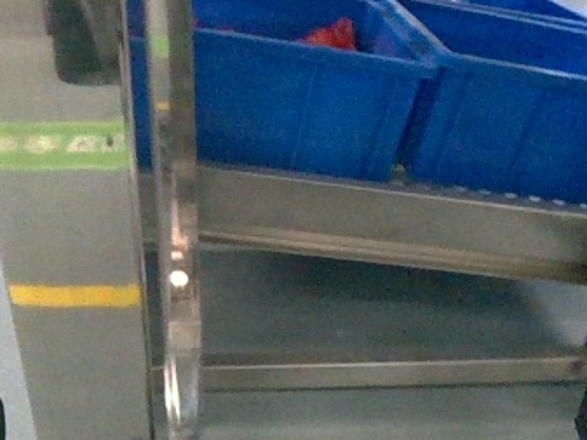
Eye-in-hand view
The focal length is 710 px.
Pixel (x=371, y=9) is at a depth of 109.6 centimetres.
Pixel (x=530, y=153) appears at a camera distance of 94.4 centimetres.
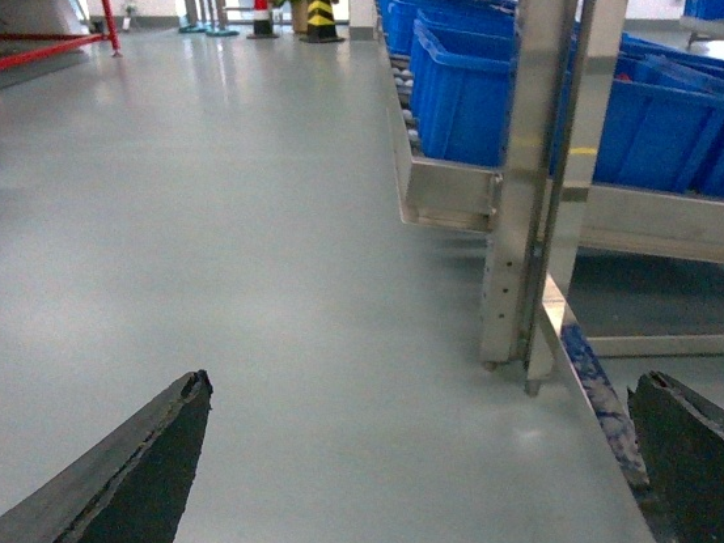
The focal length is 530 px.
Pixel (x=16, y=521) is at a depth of 6.7 centimetres.
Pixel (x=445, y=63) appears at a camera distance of 74.8 centimetres.
